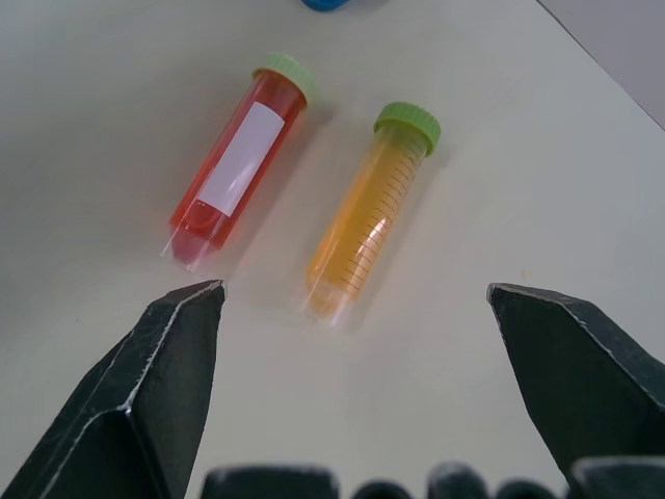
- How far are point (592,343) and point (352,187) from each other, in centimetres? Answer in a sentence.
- A string stretched from point (592,343) to point (352,187) would measure 15.2 centimetres.
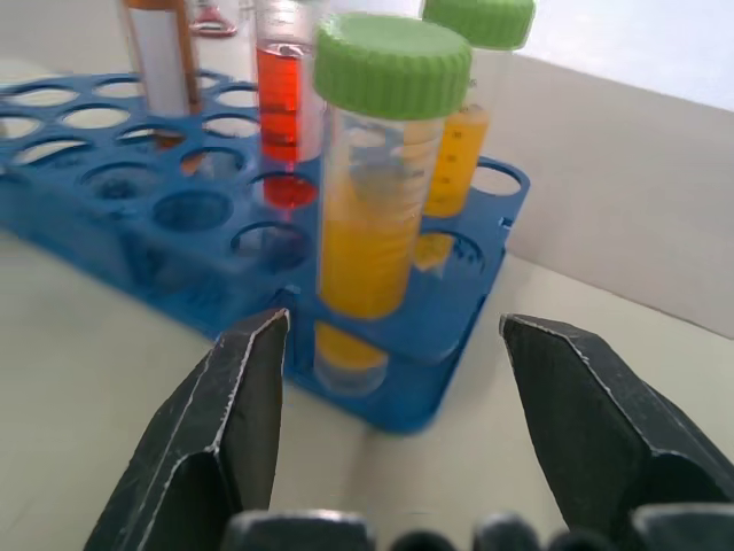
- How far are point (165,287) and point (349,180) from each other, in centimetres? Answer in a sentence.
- A string stretched from point (165,287) to point (349,180) would measure 11.3 centimetres.
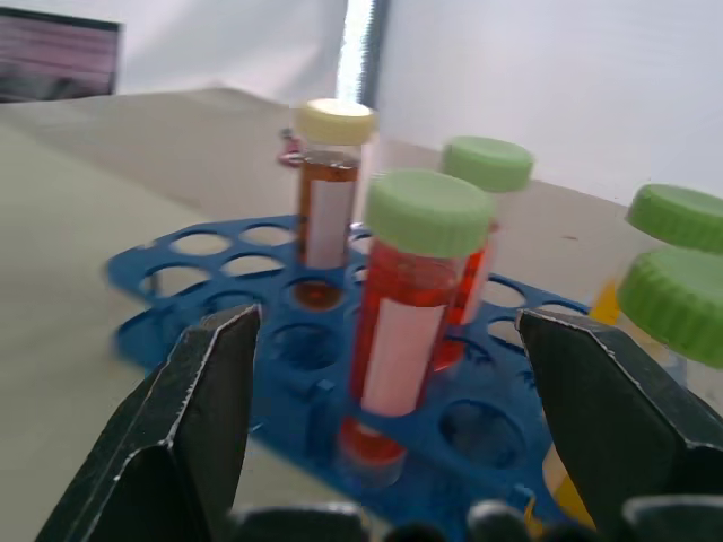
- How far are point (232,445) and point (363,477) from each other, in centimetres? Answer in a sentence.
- A string stretched from point (232,445) to point (363,477) would measure 10.9 centimetres.
